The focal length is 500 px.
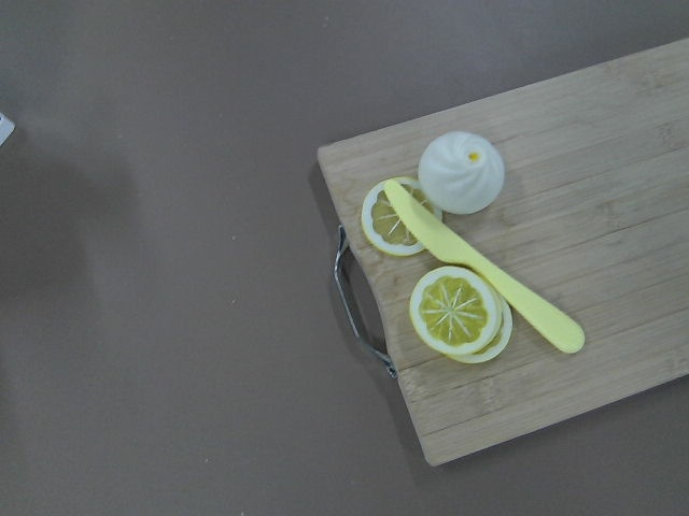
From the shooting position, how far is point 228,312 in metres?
0.35

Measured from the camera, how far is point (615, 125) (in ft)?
1.27

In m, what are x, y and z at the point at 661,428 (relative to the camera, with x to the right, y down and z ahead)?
(0.217, 0.115, 0.342)

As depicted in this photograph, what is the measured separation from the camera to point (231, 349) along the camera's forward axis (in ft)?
1.14

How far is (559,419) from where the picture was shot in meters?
0.33

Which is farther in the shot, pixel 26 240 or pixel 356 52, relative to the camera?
pixel 356 52

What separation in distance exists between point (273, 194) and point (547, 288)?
0.21m

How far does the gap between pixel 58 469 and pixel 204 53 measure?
323mm

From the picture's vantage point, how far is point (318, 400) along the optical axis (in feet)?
1.12

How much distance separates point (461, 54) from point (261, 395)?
0.31 meters

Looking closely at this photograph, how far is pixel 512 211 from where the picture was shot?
36.8 centimetres

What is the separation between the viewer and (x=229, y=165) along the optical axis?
0.38 m

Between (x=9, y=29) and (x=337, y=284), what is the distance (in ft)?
1.12

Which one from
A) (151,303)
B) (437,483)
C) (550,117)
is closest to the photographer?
(437,483)

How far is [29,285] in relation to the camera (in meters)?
0.36

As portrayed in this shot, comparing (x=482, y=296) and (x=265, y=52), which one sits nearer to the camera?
(x=482, y=296)

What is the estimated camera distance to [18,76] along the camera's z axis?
0.40 m

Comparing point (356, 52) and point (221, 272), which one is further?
point (356, 52)

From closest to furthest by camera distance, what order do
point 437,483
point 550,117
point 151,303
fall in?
point 437,483 < point 151,303 < point 550,117

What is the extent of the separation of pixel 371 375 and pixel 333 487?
0.08 m

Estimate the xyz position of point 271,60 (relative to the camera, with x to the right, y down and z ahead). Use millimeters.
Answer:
(-59, -162, 404)

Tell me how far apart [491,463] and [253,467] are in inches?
6.24

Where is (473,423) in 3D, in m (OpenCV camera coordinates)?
(0.084, 0.107, 0.330)
